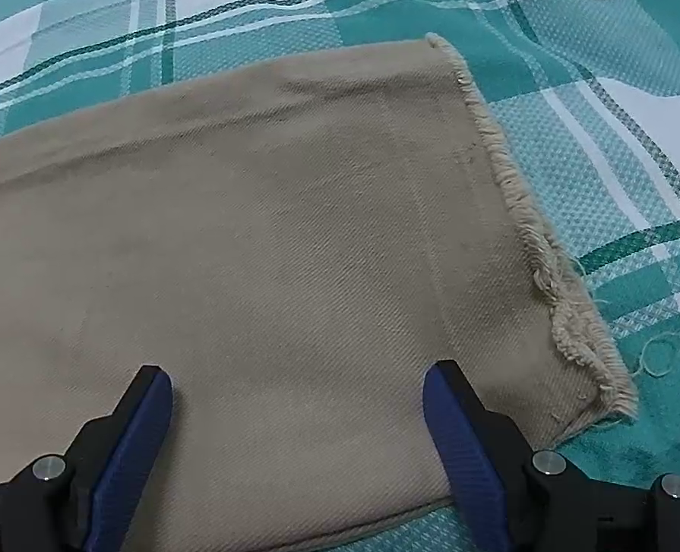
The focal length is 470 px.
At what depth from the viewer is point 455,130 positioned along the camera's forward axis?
141 mm

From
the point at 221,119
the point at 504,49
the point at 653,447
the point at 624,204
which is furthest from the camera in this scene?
the point at 504,49

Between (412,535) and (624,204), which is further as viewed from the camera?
(624,204)

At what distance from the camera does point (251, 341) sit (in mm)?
122

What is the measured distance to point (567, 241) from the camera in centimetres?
12.3

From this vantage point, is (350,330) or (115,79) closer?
(350,330)

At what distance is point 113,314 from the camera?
12.5 centimetres

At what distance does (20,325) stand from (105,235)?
42 millimetres

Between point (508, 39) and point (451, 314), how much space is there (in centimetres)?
13.9

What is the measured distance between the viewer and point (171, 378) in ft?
0.384

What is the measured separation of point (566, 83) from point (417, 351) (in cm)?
12.6

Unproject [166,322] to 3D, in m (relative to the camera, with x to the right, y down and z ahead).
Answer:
(-0.048, 0.013, 0.124)

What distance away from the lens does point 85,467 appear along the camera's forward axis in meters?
0.071

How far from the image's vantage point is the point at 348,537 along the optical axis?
0.320 feet

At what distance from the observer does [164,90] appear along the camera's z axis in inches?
6.17

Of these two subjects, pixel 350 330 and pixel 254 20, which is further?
pixel 254 20

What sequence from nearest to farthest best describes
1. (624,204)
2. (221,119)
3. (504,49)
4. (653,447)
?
(653,447), (624,204), (221,119), (504,49)

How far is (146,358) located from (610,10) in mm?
257

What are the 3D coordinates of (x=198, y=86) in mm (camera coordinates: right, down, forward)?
(-51, -69, 156)

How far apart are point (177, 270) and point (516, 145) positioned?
0.379ft

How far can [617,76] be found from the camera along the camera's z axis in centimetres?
16.8

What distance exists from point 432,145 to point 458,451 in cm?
9.2

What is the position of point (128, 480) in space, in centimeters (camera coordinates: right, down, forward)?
(-4.0, 4.0, 7.8)
